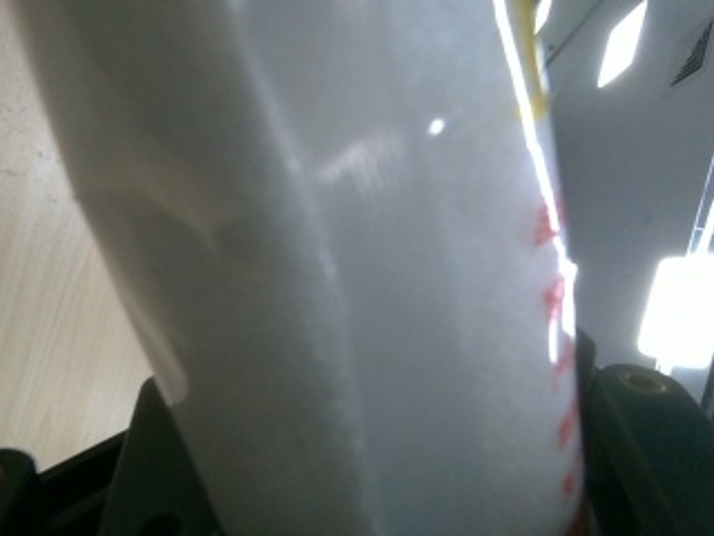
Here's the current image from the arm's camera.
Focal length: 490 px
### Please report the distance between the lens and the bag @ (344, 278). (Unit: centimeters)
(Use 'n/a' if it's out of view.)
5.5

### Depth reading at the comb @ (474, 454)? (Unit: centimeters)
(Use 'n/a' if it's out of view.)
n/a

